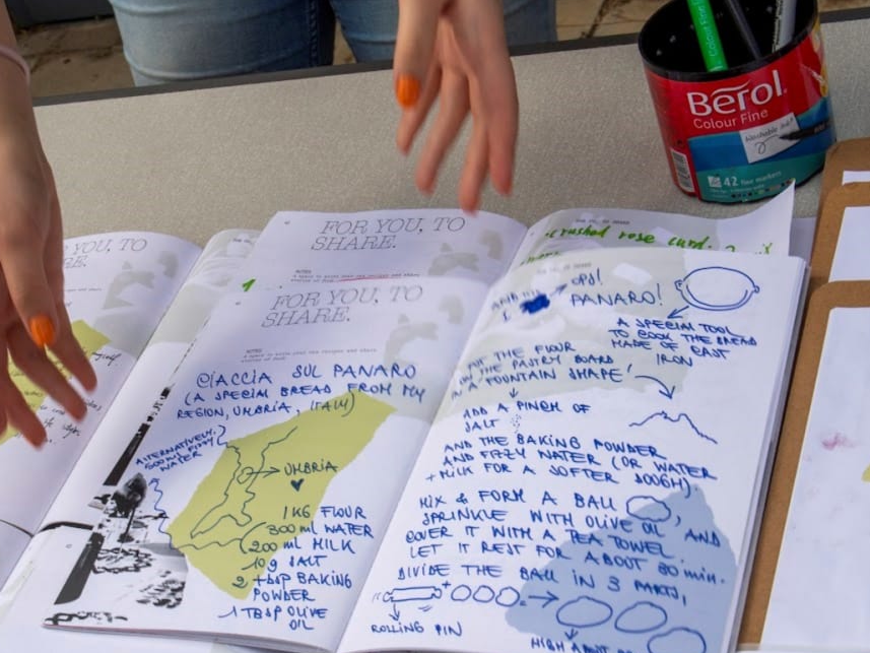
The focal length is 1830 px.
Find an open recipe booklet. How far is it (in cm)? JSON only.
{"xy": [454, 453], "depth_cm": 74.2}
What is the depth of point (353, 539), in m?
0.74
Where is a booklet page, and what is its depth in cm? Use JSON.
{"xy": [292, 430], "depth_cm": 79.1}
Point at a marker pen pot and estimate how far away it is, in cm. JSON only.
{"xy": [739, 99], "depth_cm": 78.0}
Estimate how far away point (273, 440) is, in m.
0.79
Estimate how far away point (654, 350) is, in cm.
73.8
